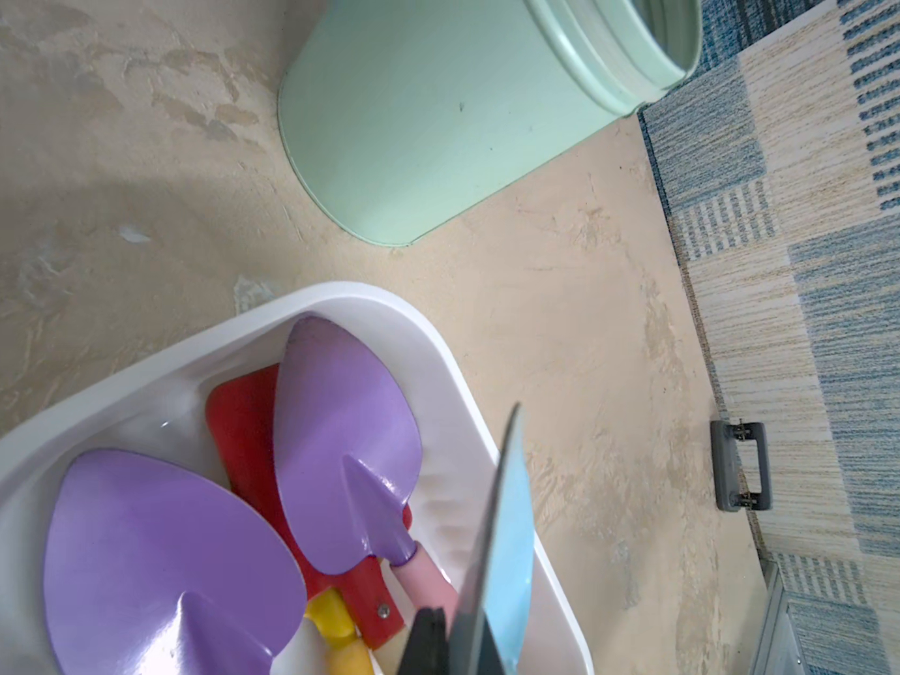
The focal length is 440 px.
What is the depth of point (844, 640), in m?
0.641
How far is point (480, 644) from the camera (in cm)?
7.1
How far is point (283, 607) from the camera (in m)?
0.168
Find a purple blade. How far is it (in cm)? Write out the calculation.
Location: (175, 593)
Opposite edges: (43, 572), (294, 634)
Span in the image = √((294 - 43)² + (634 - 572)²) = 259 px
Actual span ≈ 8.2 cm
Depth = focal length · actual span / span in the image = 440 · 8.2 / 259 = 13.9 cm
